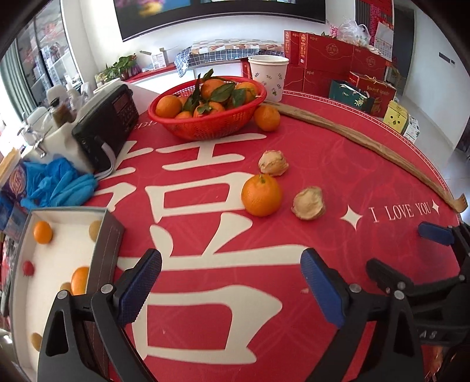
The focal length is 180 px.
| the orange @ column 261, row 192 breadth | 34mm |
